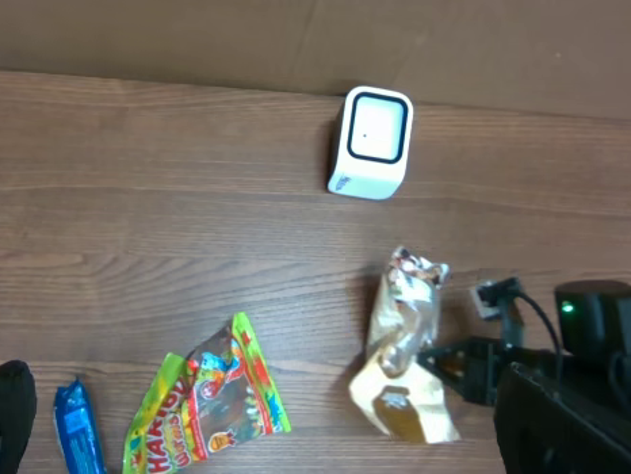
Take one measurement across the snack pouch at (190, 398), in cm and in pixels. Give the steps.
Actual size ≈ 14.9 cm
Edges: (134, 418), (267, 371)
Apparent size = √((267 - 134)² + (418 - 371)²) = 141 px
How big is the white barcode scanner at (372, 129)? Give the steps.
Actual size ≈ 13.8 cm
Edges: (363, 196), (379, 88)
Apparent size = √((379 - 363)² + (196 - 88)²) = 109 px
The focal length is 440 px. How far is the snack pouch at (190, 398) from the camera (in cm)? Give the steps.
Depth = focal length · actual size / apparent size = 440 · 14.9 / 141 = 46.5 cm
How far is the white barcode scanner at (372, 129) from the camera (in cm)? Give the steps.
Depth = focal length · actual size / apparent size = 440 · 13.8 / 109 = 55.7 cm
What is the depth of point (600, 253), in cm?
63.0
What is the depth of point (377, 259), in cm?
57.7
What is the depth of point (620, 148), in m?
0.700
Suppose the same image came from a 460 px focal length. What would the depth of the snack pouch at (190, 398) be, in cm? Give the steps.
Depth = focal length · actual size / apparent size = 460 · 14.9 / 141 = 48.6 cm
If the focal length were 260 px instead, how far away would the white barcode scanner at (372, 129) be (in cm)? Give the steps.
Depth = focal length · actual size / apparent size = 260 · 13.8 / 109 = 32.9 cm
